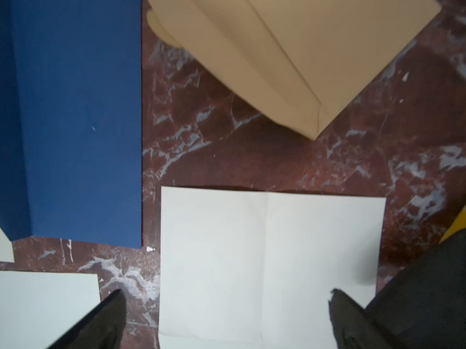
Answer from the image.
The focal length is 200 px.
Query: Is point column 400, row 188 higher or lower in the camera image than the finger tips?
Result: Higher
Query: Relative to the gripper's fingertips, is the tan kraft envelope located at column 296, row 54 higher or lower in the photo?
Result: Higher
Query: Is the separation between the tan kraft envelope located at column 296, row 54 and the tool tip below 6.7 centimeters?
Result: No
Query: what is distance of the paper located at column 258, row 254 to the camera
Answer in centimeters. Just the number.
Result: 17.8
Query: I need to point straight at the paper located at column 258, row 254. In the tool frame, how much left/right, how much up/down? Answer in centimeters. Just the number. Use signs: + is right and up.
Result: [2.7, -4.4]
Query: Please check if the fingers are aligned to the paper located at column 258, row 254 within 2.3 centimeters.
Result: No
